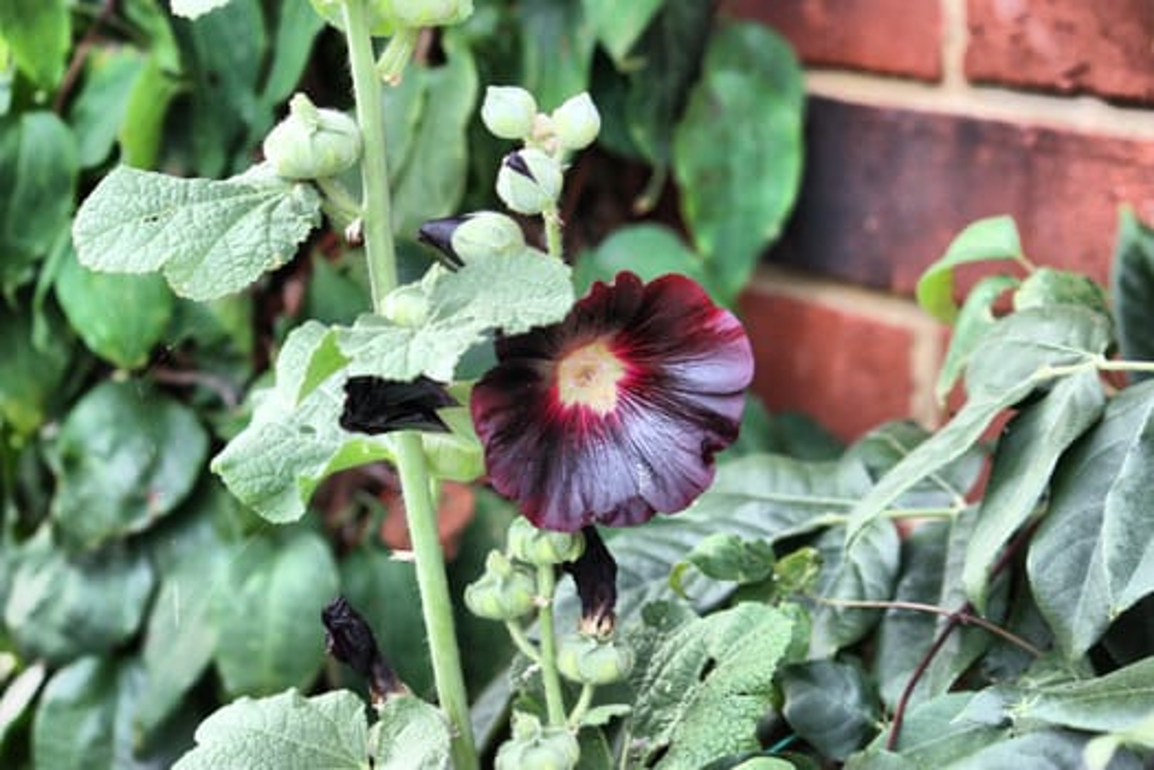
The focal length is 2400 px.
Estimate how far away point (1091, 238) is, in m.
1.08
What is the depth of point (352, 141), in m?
0.69
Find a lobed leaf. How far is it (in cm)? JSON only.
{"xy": [194, 227], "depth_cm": 69.2}
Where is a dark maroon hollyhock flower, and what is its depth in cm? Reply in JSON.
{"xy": [614, 405], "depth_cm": 71.3}
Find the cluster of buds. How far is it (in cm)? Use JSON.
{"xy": [539, 144], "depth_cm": 73.2}
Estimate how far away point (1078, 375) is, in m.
0.83
